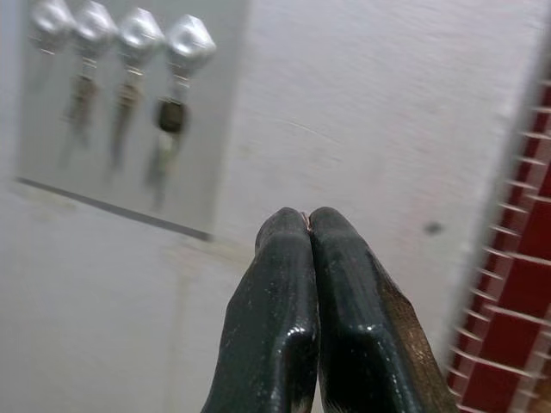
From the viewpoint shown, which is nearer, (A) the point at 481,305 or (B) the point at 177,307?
(A) the point at 481,305

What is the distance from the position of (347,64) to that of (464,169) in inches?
5.94

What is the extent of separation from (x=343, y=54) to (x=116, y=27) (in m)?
0.255

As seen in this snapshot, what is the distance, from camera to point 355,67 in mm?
338

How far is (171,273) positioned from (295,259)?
39.9 cm

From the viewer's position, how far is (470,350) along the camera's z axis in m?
0.327

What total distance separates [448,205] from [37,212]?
51.1 centimetres

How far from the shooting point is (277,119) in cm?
36.6

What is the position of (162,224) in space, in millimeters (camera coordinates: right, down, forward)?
(-136, 24, 425)

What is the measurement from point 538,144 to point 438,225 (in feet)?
0.349

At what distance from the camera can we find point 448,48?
314 millimetres

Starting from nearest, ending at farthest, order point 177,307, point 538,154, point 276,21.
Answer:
point 538,154 → point 276,21 → point 177,307

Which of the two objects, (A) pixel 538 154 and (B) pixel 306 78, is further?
(B) pixel 306 78

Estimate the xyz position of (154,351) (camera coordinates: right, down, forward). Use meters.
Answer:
(-0.161, 0.197, 0.470)

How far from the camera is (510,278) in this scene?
1.002 ft

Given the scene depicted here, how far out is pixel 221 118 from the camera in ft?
1.243

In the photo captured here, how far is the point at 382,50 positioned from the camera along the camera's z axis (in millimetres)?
329

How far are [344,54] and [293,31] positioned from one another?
2.26 inches

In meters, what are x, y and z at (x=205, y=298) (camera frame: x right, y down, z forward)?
(-0.085, 0.116, 0.432)

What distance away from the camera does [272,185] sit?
38.1 centimetres

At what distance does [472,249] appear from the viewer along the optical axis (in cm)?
33.5

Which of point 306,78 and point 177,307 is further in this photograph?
point 177,307

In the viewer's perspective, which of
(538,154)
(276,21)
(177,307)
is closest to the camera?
(538,154)
